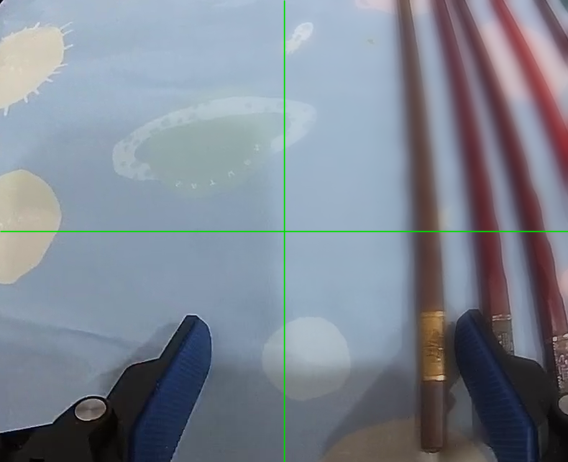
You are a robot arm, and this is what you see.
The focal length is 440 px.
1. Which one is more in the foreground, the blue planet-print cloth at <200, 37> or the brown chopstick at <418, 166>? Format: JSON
{"answer": "brown chopstick"}
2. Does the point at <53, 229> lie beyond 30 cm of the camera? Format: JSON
{"answer": false}
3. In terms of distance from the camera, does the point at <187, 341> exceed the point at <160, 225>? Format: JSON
{"answer": false}
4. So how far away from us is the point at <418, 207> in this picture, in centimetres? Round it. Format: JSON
{"answer_cm": 13}
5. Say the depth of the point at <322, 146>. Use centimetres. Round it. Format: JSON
{"answer_cm": 15}
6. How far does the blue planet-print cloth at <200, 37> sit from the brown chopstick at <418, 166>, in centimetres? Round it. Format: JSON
{"answer_cm": 11}
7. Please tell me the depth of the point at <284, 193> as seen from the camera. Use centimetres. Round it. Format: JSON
{"answer_cm": 14}
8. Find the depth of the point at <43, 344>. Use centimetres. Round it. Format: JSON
{"answer_cm": 13}
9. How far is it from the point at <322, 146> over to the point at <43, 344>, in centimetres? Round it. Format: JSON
{"answer_cm": 12}
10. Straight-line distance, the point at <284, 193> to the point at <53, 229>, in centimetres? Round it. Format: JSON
{"answer_cm": 8}
